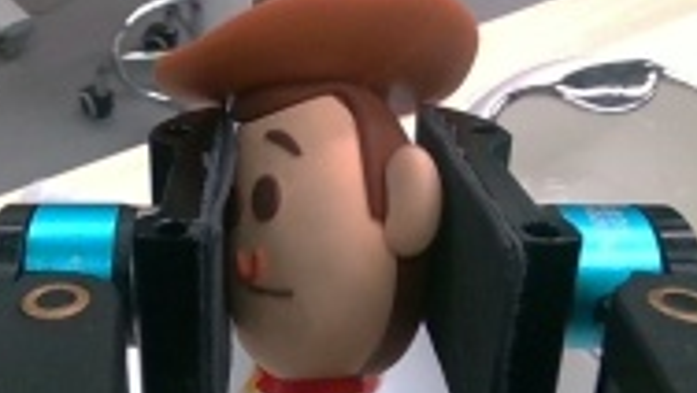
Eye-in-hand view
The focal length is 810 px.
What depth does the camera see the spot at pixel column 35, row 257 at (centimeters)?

The spot at pixel column 35, row 257 sits about 8.7 centimeters away.

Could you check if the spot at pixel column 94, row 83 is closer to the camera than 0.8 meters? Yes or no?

no

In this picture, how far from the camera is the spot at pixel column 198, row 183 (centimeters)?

9.3 centimeters or so.

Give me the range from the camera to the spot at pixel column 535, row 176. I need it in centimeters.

The depth is 32.7 centimeters.

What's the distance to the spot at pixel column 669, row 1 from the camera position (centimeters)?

Around 60.2 centimeters.

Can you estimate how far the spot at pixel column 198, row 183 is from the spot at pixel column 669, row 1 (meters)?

It comes to 0.581 meters.

